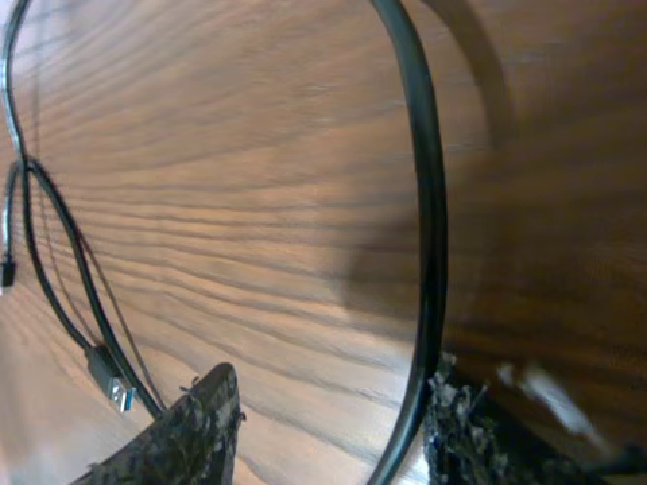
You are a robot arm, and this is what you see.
Query: In this image, is the small plug at column 103, row 368 less than 40 centimetres from the tips of the fingers?
Result: Yes.
